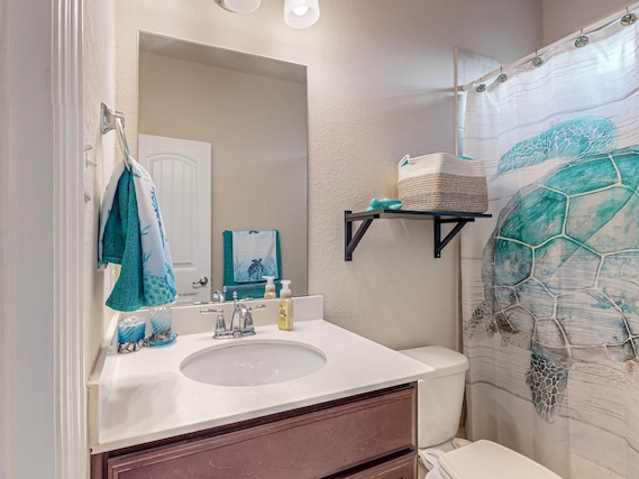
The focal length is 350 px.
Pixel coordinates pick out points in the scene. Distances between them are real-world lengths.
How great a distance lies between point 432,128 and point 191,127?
1.11 meters

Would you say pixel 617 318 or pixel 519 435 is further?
pixel 519 435

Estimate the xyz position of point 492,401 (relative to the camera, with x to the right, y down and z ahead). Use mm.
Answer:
(813, 758, 1597)

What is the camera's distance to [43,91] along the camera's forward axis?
0.32 metres

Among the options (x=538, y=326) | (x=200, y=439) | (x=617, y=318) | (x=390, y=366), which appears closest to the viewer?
(x=200, y=439)

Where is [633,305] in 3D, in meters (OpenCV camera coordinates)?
(1.05, 0.22, 1.12)

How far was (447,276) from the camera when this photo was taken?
1.71 meters

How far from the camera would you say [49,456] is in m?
0.33

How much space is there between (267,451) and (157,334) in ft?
1.88

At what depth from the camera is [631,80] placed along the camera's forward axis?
1.14 metres

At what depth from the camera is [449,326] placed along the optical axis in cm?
172

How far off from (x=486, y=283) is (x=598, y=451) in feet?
2.37

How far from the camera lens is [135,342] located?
1045 millimetres

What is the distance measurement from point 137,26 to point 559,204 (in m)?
1.65

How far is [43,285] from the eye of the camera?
332mm

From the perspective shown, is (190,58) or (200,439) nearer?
(200,439)

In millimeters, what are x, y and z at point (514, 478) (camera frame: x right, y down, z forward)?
(644, 787, 1117)

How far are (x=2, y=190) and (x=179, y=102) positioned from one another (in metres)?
1.05

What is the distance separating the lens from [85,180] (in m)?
0.59

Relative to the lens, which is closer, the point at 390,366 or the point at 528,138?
the point at 390,366

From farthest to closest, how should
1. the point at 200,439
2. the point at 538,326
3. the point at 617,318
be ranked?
the point at 538,326 > the point at 617,318 > the point at 200,439

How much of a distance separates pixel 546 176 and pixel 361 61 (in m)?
0.92

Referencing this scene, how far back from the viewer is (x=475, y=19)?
5.91 feet
